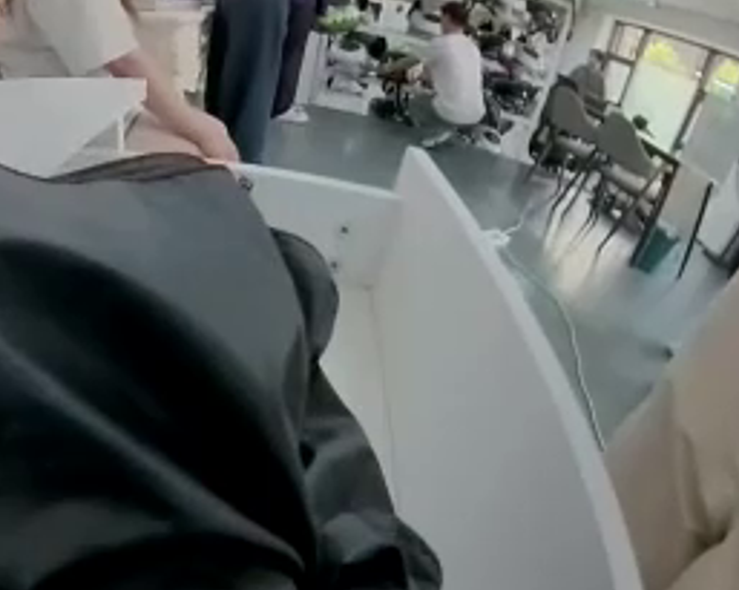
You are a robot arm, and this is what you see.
the black folded umbrella @ column 1, row 364 distance to camera (cm)	5
the spot at column 461, row 99 to the black folded umbrella @ column 1, row 364 straight line (cm)	424
the spot at column 392, row 280 vs the spot at column 461, row 99 nearer	spot at column 392, row 280
camera depth of the spot at column 381, row 171 (cm)	303
the spot at column 165, row 487 depth value (cm)	6
the spot at column 320, row 243 → the spot at column 334, row 73 length (cm)	449
closer to viewer the spot at column 320, row 243 vs the spot at column 334, row 73	spot at column 320, row 243
